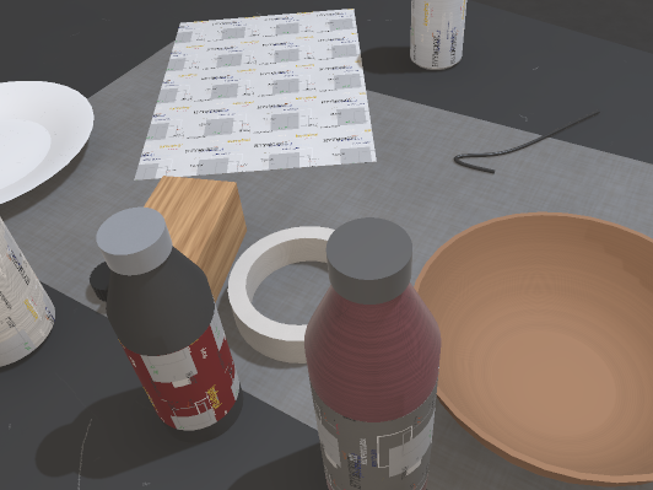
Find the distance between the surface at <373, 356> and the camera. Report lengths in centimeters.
22.6

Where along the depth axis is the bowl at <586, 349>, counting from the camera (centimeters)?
37.9

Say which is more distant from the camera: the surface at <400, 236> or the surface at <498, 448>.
surface at <498, 448>

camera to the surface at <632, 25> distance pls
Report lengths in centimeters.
201.8

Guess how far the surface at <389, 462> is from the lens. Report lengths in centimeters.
27.2

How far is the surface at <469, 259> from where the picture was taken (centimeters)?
38.6

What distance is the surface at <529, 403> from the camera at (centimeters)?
35.7

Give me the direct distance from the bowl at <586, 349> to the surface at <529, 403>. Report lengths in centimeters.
5.5

